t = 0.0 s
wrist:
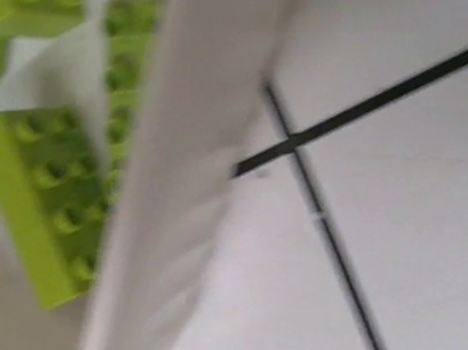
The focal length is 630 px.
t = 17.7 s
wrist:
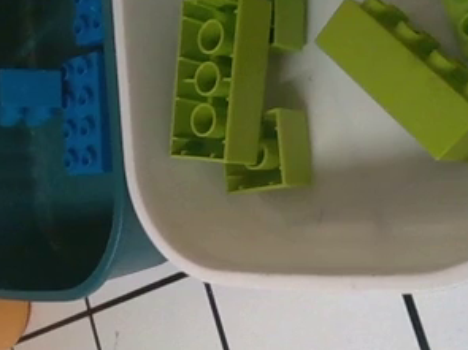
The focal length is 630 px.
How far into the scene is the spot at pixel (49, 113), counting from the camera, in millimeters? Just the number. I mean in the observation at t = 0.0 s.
211
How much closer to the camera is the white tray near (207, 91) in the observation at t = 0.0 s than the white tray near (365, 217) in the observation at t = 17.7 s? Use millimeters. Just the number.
110
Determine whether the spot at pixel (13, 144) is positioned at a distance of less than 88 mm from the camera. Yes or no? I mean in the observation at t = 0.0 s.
no
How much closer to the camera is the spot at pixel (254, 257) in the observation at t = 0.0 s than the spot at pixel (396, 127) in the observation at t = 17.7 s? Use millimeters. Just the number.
57
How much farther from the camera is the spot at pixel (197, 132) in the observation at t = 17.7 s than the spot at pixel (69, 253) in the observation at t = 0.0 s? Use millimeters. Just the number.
59
